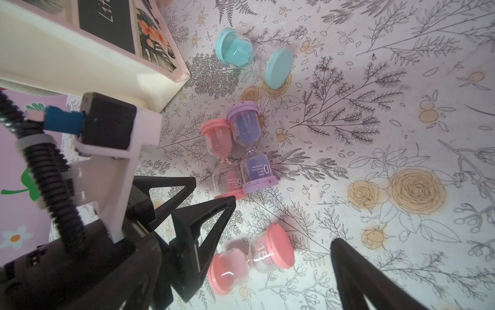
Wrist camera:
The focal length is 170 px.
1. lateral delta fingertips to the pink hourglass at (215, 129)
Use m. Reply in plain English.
I need to move sideways to line up with the pink hourglass at (215, 129), and the move is 0.040 metres to the left.
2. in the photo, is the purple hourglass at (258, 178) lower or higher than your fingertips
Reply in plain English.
The purple hourglass at (258, 178) is higher in the photo.
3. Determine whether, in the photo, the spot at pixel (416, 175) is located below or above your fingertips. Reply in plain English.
The spot at pixel (416, 175) appears above the fingertips in the photo.
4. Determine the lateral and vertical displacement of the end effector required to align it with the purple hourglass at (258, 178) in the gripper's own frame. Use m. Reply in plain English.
To center the purple hourglass at (258, 178) on the tool axis, the gripper moves 0.015 metres to the right and 0.023 metres down.
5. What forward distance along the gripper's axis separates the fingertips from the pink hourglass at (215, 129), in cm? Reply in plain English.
Counting only the direction the gripper points, the pink hourglass at (215, 129) is ahead of the jaw tips by 15.8 centimetres.
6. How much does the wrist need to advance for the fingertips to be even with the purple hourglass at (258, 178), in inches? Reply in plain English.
The approach depth from the fingertips to the purple hourglass at (258, 178) is about 3.9 inches.
